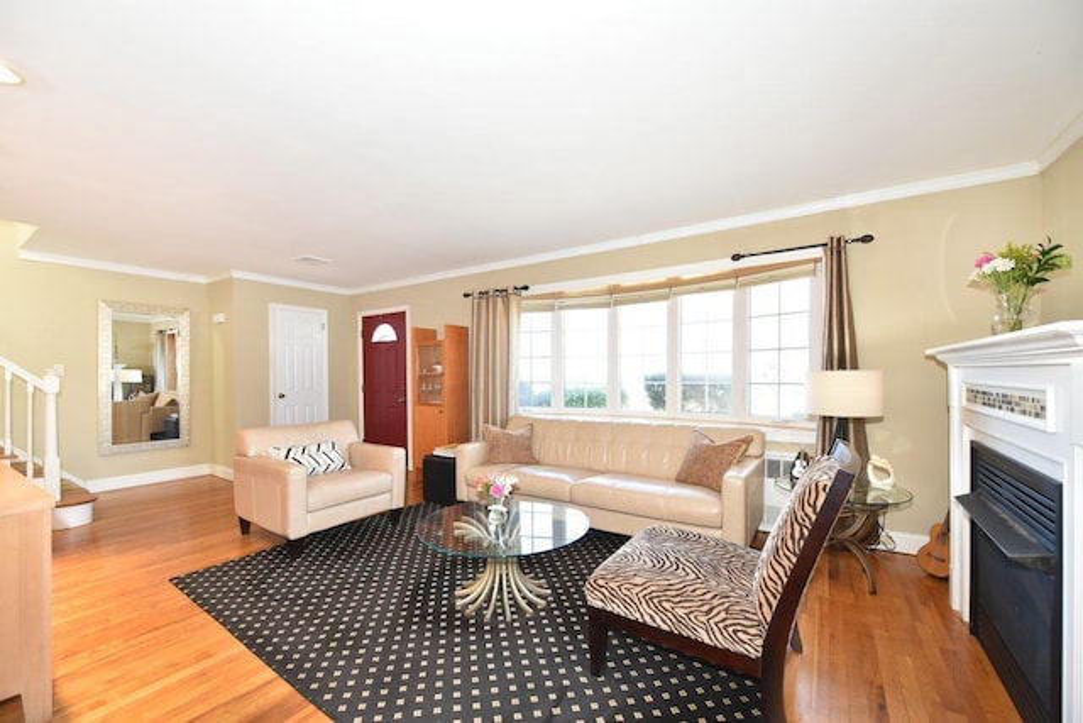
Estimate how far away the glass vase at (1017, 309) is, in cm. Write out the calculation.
Opposite edges: (991, 315), (1037, 315)
Physical size ≈ 20.8 cm
Apparent size = 1037 - 991 = 46 px
Focal length ≈ 480 px
Distance = focal length * physical size / apparent size = 480 * 20.8 / 46 = 217.0 cm
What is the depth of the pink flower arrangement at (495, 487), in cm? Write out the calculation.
Opposite edges: (476, 488), (517, 488)
Physical size ≈ 22.8 cm
Apparent size = 517 - 476 = 41 px
Distance = focal length * physical size / apparent size = 480 * 22.8 / 41 = 266.9 cm
